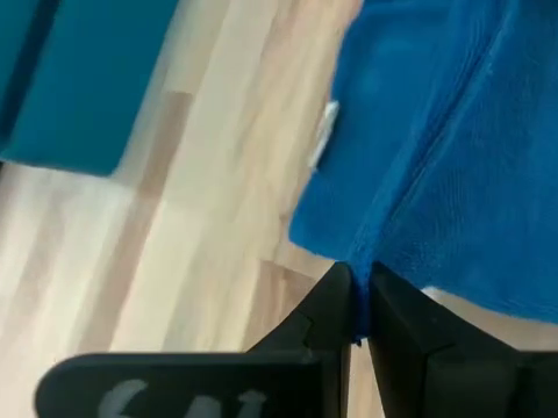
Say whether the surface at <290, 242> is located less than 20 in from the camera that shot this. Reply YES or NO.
YES
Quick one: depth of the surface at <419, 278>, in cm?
14.3
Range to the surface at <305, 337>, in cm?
6.3
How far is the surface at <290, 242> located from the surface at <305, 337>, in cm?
13.8
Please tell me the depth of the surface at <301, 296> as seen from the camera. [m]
0.190
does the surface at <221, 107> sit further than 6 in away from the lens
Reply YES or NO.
YES
